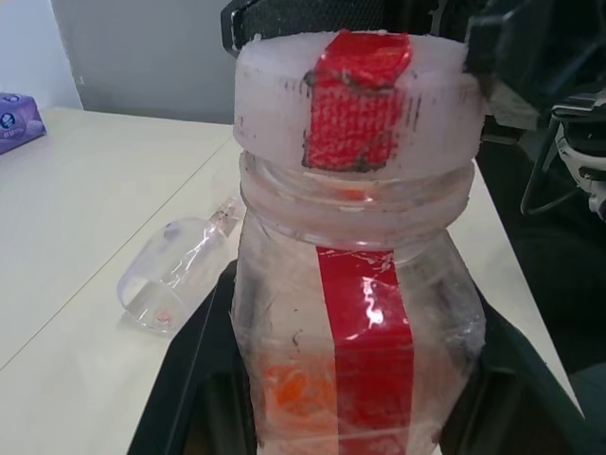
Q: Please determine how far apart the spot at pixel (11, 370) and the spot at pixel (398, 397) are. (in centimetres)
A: 30.3 cm
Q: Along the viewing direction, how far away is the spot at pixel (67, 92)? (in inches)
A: Estimated at 30.6 in.
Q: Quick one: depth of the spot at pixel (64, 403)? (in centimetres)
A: Somewhere near 23.3 cm.
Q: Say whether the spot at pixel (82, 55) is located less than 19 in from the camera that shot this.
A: No.
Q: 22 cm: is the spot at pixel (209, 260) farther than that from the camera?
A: Yes.
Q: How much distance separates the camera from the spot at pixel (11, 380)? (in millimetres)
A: About 246 mm.
